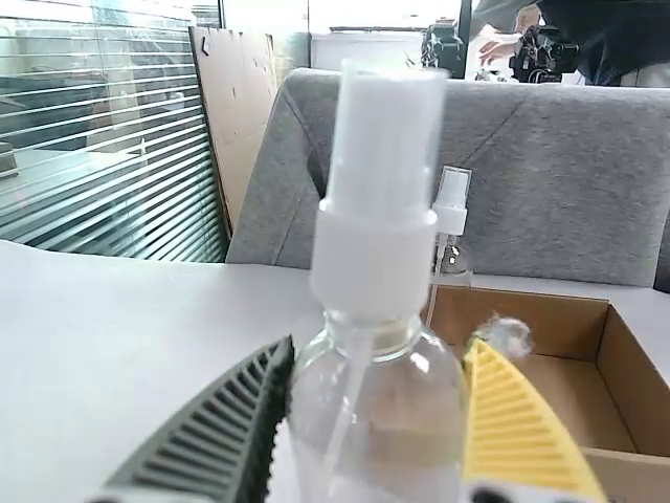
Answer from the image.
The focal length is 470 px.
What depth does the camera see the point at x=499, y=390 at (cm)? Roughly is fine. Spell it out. ten centimetres
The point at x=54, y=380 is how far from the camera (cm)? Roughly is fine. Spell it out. thirty-three centimetres
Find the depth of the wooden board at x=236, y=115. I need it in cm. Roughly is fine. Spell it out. one hundred fourteen centimetres
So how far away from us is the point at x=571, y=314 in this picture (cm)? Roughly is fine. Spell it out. thirty-four centimetres
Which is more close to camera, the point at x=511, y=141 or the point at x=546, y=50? the point at x=511, y=141
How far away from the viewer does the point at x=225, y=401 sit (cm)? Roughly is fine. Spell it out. nine centimetres
